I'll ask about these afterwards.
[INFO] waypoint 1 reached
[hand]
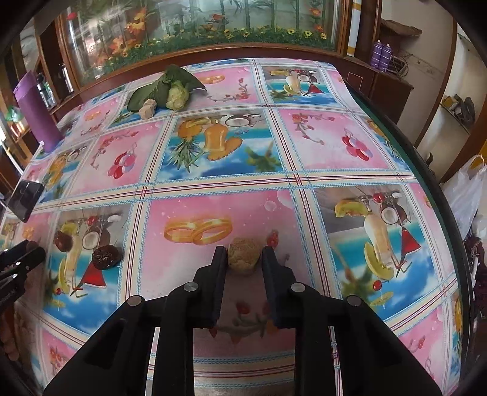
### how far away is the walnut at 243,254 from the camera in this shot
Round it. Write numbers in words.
twelve centimetres

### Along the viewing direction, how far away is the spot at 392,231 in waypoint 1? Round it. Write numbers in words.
thirteen centimetres

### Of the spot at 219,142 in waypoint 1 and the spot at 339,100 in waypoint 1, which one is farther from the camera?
the spot at 339,100 in waypoint 1

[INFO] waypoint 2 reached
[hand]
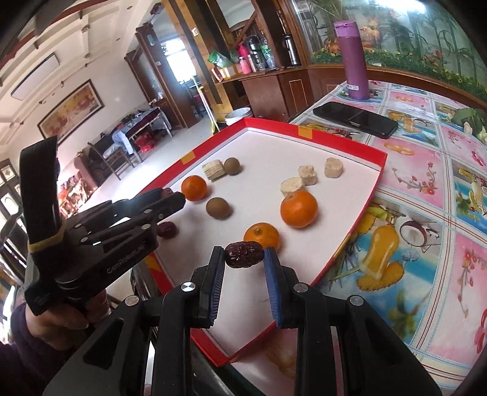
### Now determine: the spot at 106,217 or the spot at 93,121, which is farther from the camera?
the spot at 93,121

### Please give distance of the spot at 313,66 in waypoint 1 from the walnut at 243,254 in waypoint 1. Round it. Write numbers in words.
forty-one centimetres

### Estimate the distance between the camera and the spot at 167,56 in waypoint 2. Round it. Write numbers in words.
two hundred seventy-three centimetres

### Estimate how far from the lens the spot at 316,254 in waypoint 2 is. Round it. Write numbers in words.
fifteen centimetres

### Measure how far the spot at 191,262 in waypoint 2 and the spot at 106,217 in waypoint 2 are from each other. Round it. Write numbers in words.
ten centimetres

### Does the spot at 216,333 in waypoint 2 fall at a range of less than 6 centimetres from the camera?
no

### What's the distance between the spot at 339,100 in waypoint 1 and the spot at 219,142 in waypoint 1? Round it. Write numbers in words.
twenty-five centimetres

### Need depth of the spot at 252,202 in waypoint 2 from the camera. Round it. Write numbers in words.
twenty-one centimetres

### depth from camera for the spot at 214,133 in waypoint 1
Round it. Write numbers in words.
twenty-one centimetres

